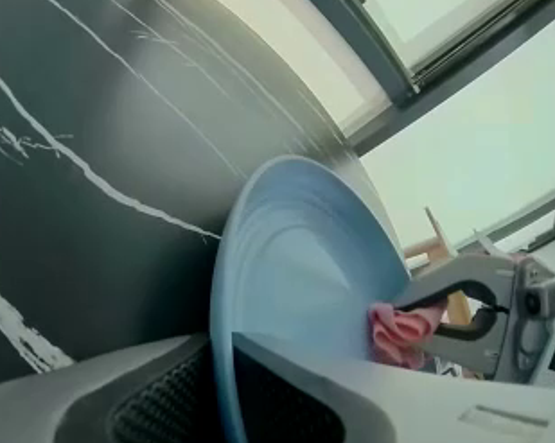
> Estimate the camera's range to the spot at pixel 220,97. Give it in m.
0.221
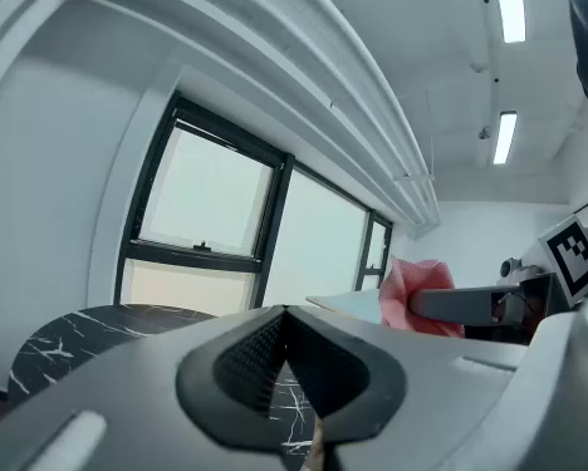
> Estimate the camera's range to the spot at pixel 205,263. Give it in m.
1.116
